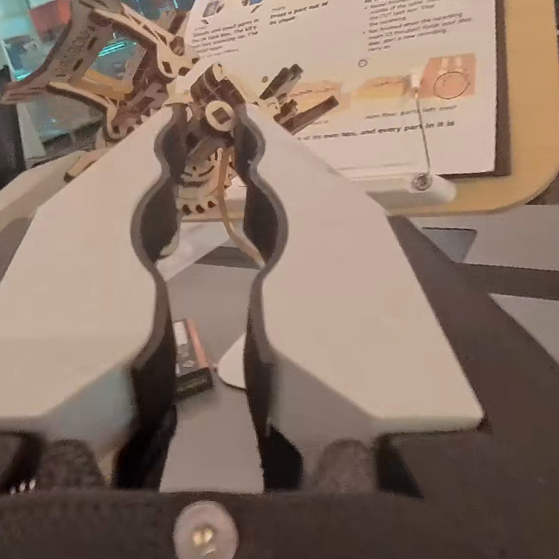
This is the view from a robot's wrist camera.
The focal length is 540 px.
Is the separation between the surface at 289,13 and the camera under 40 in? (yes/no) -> Yes
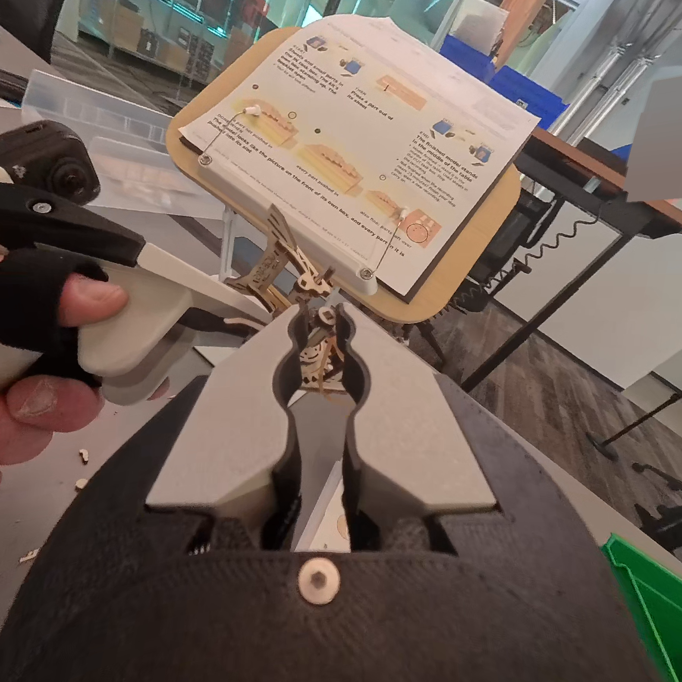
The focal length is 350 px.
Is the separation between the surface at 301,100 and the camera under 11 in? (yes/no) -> No
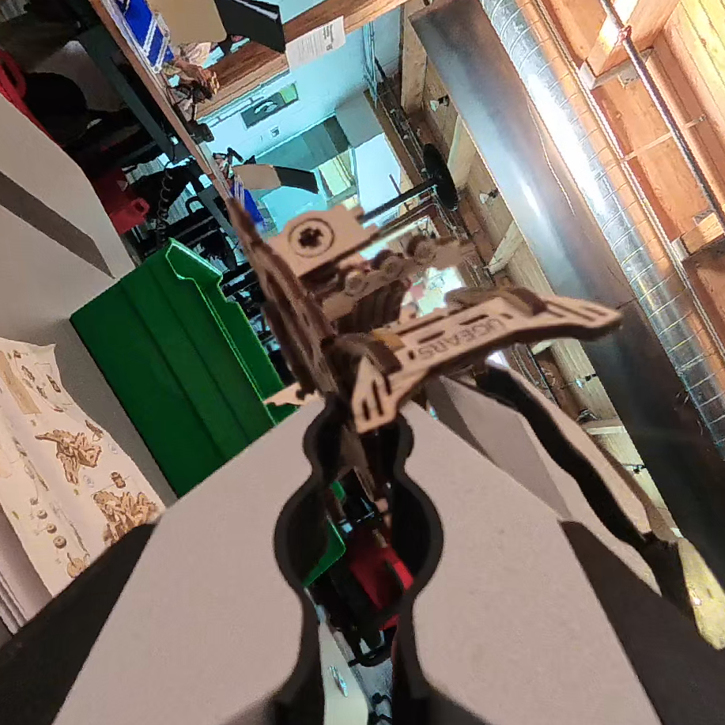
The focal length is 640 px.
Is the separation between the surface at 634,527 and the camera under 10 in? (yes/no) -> Yes
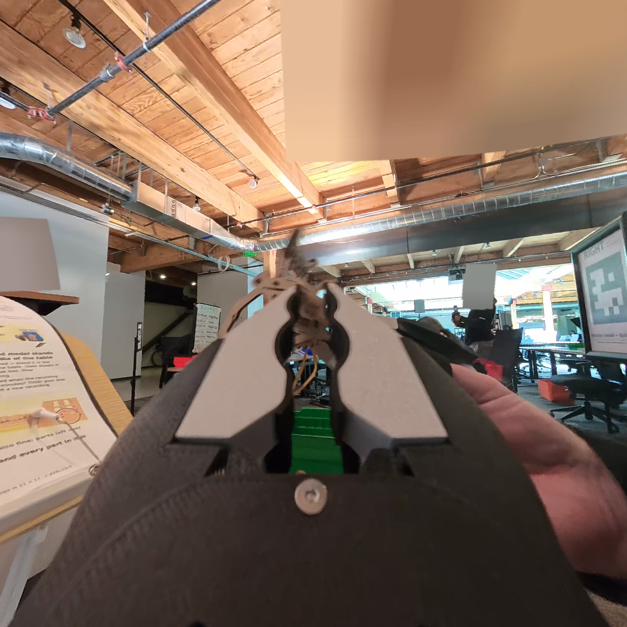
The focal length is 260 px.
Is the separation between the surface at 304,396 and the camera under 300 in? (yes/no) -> Yes
